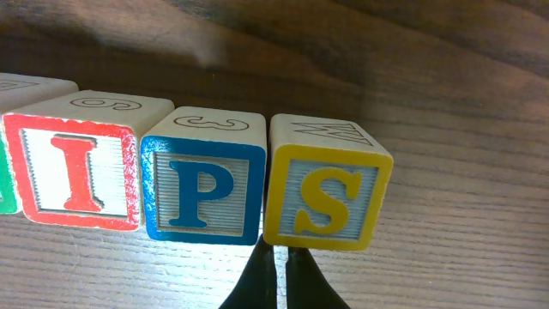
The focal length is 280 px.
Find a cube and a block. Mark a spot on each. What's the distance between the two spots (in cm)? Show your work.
Cube: pixel (75, 133), depth ≈ 6.2 cm
Block: pixel (330, 161), depth ≈ 6.7 cm
Gap across the image ≈ 5.9 cm
Depth gap = 6.7 − 6.2 = 0.5 cm
Distance = √(gap across the image² + depth gap²) = √(5.9² + 0.5²) = 5.9 cm
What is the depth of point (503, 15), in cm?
8.4
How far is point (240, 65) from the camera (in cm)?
8.7
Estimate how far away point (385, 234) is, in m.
0.11
